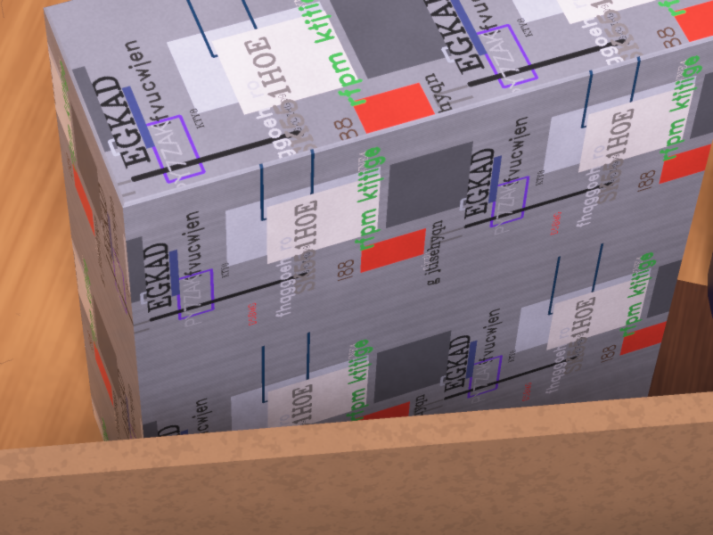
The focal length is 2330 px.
Point (x=659, y=247) has a depth from the camera of 65.4 cm.
Depth comparison of point (x=438, y=380) and point (x=178, y=269): the farther is point (x=438, y=380).
Point (x=263, y=214) and point (x=659, y=247) are 13.7 cm apart.
The distance between the lens and point (x=200, y=113) is 56.1 cm.
Looking through the camera, point (x=263, y=214) is about 56.9 cm away.
In the real scene, point (x=141, y=123) and point (x=438, y=380) are separated by 14.8 cm, point to point.
